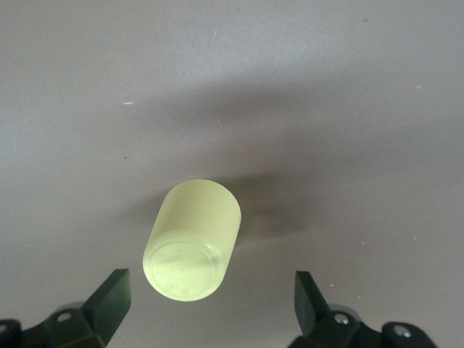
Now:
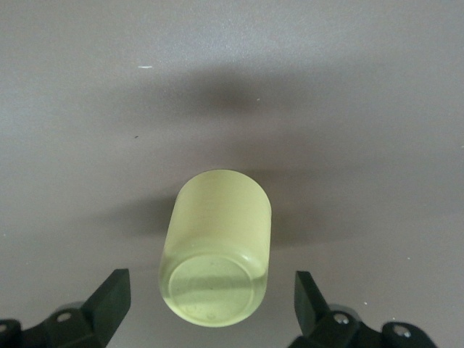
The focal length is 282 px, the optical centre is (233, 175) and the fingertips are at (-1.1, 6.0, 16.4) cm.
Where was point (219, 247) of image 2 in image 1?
[185, 237]
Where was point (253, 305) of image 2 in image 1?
[216, 282]
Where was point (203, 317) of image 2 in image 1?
[179, 294]
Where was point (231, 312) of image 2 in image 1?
[200, 287]
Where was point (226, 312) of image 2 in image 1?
[196, 288]
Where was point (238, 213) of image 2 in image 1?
[203, 212]
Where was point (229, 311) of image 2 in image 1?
[198, 287]
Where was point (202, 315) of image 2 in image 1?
[178, 292]
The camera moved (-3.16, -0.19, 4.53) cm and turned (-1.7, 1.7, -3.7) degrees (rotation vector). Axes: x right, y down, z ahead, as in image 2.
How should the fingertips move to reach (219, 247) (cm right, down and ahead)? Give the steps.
In image 1: (185, 237)
Lens distortion: small
Without the rotation = (185, 237) rotated by (1.7, -1.7, 3.7) degrees = (173, 225)
Parallax in x = 173 - 219 = -46 px
Pixels from centre = 173 - 233 = -60 px
Depth = (focal length * move right - pixels from centre * move ahead) / parallax = (282 * (-3.16) - (-60) * 4.53) / (-46) = (-891.12 - (-271.8)) / (-46) = -619.32 / (-46) = 13.5 cm
Right of the camera = (x - centre x) * depth / focal length = (219 - 233) * 13.5 / 282 = -0.7 cm
Down from the camera = (y - centre y) * depth / focal length = (247 - 175) * 13.5 / 282 = 3.4 cm
Offset = (right, down, depth) - fingertips = (-0.7, 3.4, 13.5) - (-1.1, 6.0, 16.4) = (0.4, -2.6, -2.9) cm
Between the fingers? no
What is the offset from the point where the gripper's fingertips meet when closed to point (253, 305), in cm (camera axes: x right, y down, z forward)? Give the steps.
In image 1: (216, 282)
Lens distortion: small
Without the rotation = (216, 282) rotated by (1.7, -1.7, 3.7) degrees = (201, 271)
Parallax in x = 201 - 253 = -52 px
Pixels from centre = 201 - 233 = -32 px
Depth = (focal length * move right - pixels from centre * move ahead) / parallax = (282 * (-3.16) - (-32) * 4.53) / (-52) = (-891.12 - (-144.96)) / (-52) = -746.16 / (-52) = 14.3 cm
Right of the camera = (x - centre x) * depth / focal length = (253 - 233) * 14.3 / 282 = 1.0 cm
Down from the camera = (y - centre y) * depth / focal length = (305 - 175) * 14.3 / 282 = 6.6 cm
Offset = (right, down, depth) - fingertips = (1.0, 6.6, 14.3) - (-1.1, 6.0, 16.4) = (2.1, 0.6, -2.1) cm
Between the fingers? maybe
